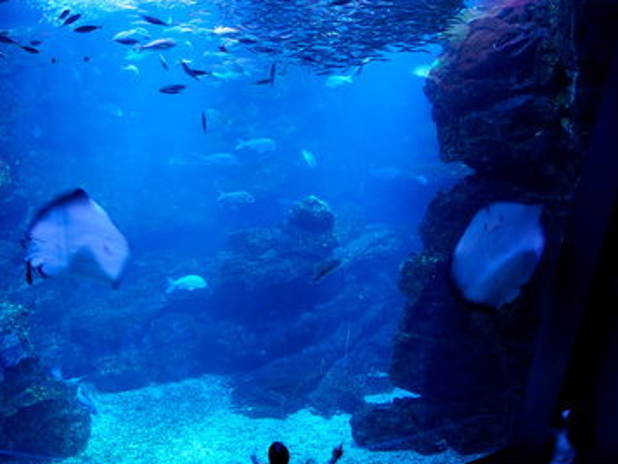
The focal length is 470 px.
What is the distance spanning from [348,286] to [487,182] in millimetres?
9562

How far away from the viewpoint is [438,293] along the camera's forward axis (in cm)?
897

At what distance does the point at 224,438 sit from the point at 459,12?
9.99m

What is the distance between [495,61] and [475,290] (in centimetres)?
442

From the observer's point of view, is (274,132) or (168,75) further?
(168,75)

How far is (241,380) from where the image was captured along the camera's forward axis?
42.9ft

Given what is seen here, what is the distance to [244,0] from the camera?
501 inches

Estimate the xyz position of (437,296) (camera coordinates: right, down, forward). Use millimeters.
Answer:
(2118, 1172, 8987)

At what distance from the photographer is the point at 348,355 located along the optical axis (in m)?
14.7

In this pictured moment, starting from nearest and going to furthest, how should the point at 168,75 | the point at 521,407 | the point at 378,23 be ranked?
the point at 521,407, the point at 378,23, the point at 168,75

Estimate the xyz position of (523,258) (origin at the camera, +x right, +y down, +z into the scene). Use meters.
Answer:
(2.05, 0.29, 5.35)

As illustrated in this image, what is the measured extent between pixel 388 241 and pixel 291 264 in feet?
20.1

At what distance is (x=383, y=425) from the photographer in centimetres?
876

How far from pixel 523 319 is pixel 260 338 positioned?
8.73 metres

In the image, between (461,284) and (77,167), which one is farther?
(77,167)

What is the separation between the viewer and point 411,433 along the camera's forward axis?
341 inches

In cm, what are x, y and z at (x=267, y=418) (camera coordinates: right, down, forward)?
(-105, 446, 1103)

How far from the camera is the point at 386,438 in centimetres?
862

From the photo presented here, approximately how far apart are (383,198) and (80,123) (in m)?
20.7

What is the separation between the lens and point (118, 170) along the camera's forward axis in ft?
79.0

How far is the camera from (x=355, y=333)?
623 inches

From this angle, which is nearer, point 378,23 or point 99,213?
point 99,213

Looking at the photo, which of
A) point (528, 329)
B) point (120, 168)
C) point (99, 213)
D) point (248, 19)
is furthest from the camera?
point (120, 168)
